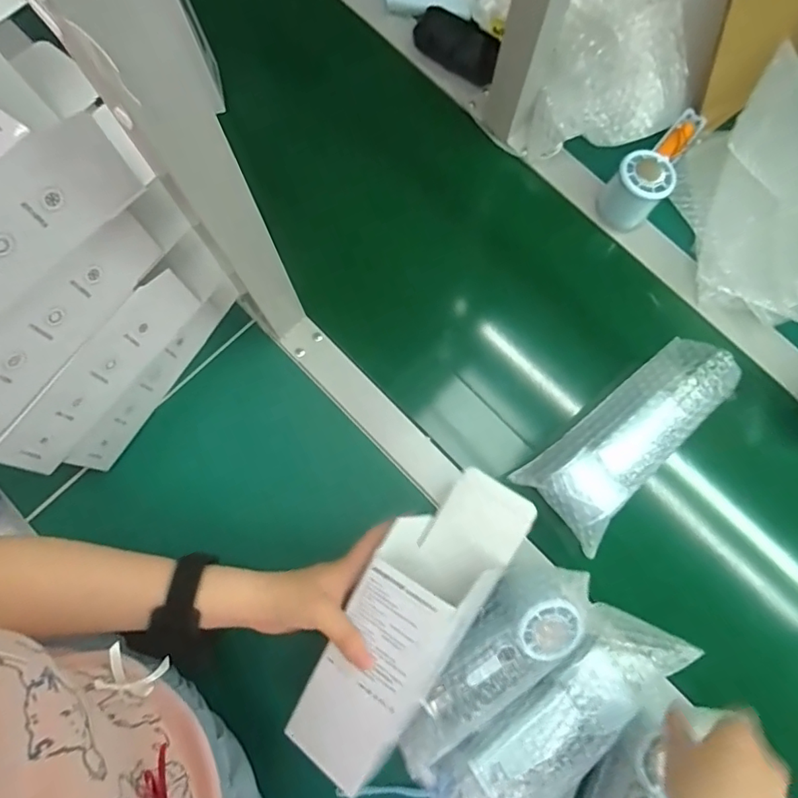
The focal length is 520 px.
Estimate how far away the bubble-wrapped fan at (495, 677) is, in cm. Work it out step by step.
Edge pixels: (567, 569), (427, 786)
Physical size ≈ 21.4 cm
Apparent size = √((567 - 427)² + (786 - 569)²) = 258 px
Distance from the camera = focal length · physical size / apparent size = 520 · 21.4 / 258 = 43.1 cm
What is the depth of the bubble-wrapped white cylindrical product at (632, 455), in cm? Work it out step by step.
Edge pixels: (728, 351), (562, 521)
Physical size ≈ 21.9 cm
Apparent size = √((728 - 562)² + (521 - 351)²) = 238 px
Distance from the camera = focal length · physical size / apparent size = 520 · 21.9 / 238 = 47.8 cm
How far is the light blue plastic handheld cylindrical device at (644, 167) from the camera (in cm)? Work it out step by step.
Edge pixels: (601, 221), (704, 118)
Physical size ≈ 15.8 cm
Apparent size = √((704 - 601)² + (221 - 118)²) = 146 px
Distance from the camera = focal length · physical size / apparent size = 520 · 15.8 / 146 = 56.3 cm
